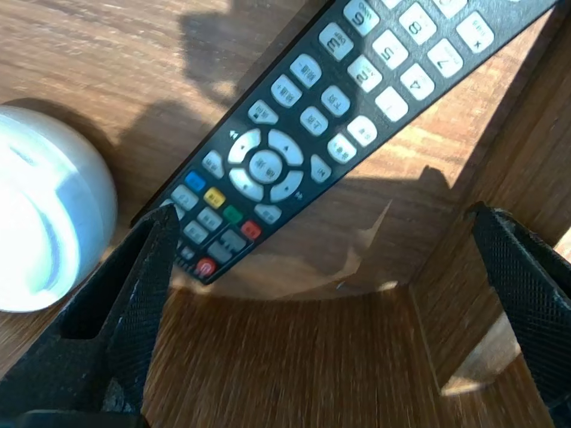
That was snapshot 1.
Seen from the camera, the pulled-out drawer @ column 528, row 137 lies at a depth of 5.1 in.
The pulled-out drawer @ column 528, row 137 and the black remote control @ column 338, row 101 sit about 2.6 in from each other.
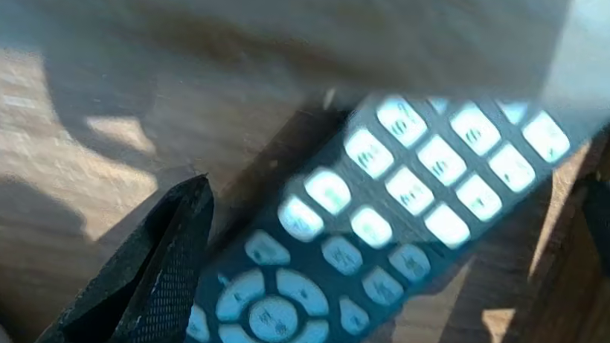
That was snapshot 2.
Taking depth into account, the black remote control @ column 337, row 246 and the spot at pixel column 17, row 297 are 3.8 in apart.
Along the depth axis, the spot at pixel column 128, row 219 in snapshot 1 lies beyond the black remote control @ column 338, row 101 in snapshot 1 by 2.3 in.
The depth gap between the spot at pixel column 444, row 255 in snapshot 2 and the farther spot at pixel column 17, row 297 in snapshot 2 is 1.0 in.
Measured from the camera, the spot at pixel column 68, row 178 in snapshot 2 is 5.2 in away.
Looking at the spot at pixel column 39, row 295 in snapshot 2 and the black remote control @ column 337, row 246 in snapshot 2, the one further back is the spot at pixel column 39, row 295 in snapshot 2.
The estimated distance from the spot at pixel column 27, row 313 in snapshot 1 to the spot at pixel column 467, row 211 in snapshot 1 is 7.5 in.
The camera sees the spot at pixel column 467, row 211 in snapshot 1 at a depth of 5.9 in.
